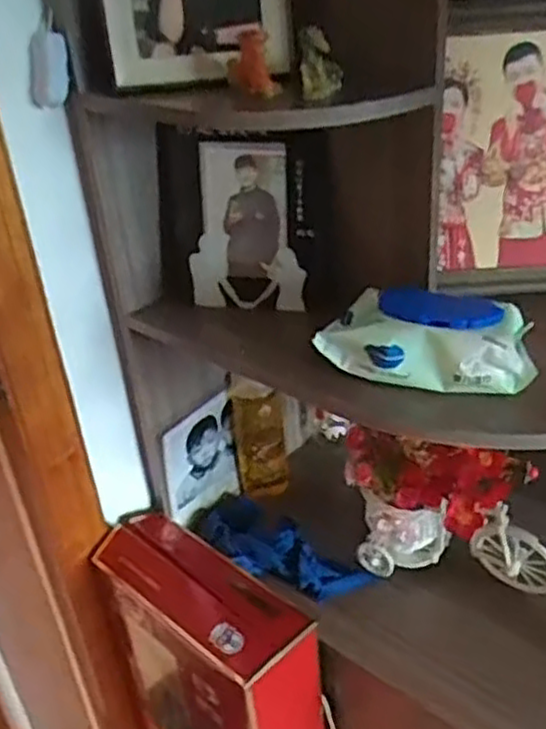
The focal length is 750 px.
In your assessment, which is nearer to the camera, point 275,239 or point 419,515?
point 275,239

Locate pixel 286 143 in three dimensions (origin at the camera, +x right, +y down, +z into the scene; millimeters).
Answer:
(14, -225, 762)

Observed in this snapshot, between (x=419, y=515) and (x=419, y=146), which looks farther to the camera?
(x=419, y=515)

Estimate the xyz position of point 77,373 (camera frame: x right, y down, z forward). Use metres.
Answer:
(-0.242, 0.011, 0.936)

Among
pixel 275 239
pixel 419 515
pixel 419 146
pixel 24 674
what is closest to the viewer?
pixel 419 146

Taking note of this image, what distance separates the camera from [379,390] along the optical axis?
68.0 centimetres

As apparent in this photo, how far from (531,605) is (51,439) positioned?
2.067 feet

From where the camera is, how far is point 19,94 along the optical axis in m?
0.732

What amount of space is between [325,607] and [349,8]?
66.9 centimetres

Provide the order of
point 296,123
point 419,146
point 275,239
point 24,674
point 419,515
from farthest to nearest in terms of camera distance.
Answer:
point 24,674 → point 419,515 → point 275,239 → point 419,146 → point 296,123

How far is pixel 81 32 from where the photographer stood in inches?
27.66

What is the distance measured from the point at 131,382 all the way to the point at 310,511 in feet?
1.224

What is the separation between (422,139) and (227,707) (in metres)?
0.650

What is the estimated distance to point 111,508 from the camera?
3.372ft

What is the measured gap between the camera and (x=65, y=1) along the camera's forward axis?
2.284 feet

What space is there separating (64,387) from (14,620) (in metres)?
0.617

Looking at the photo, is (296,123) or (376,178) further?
(376,178)

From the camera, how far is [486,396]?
2.158 feet

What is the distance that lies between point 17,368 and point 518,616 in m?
0.673

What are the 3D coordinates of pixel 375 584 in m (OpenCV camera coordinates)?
(0.132, 0.284, 0.958)

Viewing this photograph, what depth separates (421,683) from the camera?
0.845m

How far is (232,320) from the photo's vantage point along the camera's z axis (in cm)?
84.7

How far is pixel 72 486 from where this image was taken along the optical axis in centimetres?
92.6
